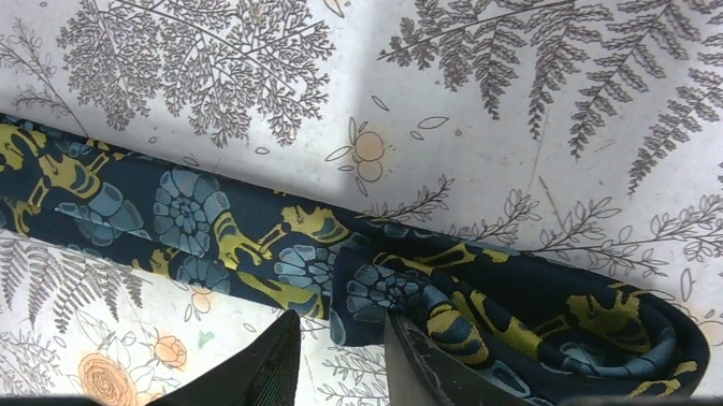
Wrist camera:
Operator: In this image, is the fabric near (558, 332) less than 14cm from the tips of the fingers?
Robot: yes
